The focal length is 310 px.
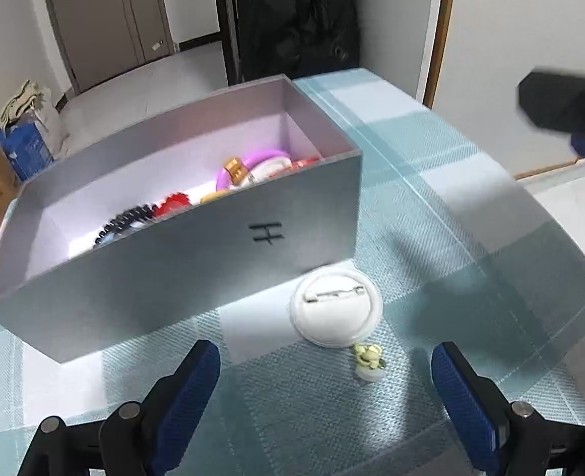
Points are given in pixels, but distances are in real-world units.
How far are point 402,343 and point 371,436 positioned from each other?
4.3 cm

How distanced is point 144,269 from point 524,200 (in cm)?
22.7

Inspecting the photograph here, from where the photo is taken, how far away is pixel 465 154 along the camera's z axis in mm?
204

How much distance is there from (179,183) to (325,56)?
1.087ft

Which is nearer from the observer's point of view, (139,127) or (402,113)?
(139,127)

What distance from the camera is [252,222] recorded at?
115 millimetres

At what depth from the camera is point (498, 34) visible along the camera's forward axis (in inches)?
12.07

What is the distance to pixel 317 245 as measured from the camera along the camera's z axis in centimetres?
13.8

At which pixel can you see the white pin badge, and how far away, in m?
[336,309], 0.136 m

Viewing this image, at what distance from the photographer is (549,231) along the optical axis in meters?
0.150

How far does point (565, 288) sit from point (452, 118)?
380mm

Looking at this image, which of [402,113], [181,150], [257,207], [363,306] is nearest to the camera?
[257,207]

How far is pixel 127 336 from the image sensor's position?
0.445ft

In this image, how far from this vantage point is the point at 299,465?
96mm

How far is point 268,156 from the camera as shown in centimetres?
19.9

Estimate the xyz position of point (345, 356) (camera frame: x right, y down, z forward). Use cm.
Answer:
(2.2, 5.0, 12.3)

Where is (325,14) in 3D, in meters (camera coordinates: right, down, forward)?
(0.037, -0.321, 0.360)

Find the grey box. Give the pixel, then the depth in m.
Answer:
[204, 266], 0.121 m

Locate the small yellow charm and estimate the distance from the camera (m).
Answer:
(368, 358), 0.112 m

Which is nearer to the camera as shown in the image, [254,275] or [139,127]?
[254,275]
